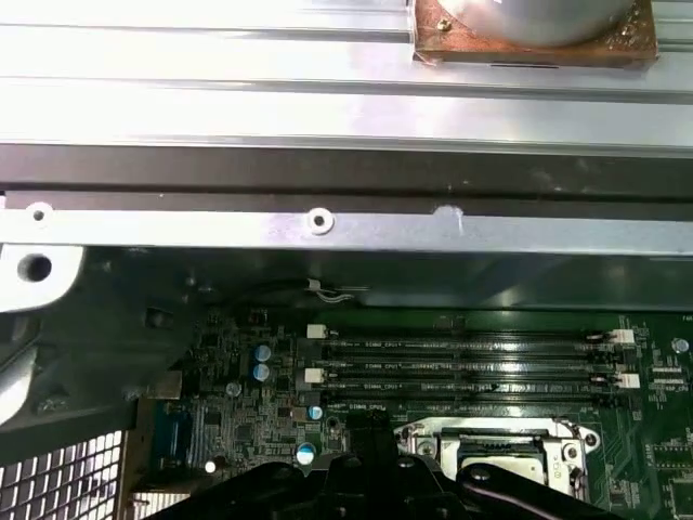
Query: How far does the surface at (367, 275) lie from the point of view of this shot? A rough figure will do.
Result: The surface at (367, 275) sits about 16 cm away.
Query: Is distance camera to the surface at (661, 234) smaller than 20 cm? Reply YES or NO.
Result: YES
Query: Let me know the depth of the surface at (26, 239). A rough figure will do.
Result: I'd say 8 cm.
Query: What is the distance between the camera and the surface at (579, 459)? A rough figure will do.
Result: Approximately 20 cm.
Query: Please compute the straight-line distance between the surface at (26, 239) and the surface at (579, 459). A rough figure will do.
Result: That's roughly 23 cm.
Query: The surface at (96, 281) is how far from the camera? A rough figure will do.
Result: 10 cm.
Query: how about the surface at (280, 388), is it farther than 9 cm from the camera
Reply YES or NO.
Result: YES
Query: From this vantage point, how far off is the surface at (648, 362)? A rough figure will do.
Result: Close to 22 cm.
